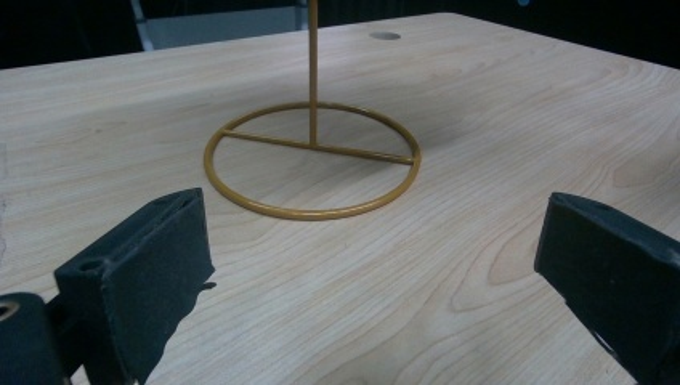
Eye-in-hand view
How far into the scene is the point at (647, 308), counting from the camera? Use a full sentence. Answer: The camera is separated from the point at (647, 308) by 6.3 centimetres.
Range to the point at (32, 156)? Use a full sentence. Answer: In this image, the depth of the point at (32, 156) is roughly 25.0 centimetres.
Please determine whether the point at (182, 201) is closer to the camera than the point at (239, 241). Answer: Yes
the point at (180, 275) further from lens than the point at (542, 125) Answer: No
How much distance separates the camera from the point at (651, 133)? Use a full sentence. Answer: The point at (651, 133) appears at a camera distance of 31.2 centimetres.
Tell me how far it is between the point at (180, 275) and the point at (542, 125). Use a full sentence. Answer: As the crow flies, the point at (180, 275) to the point at (542, 125) is 33.6 centimetres.
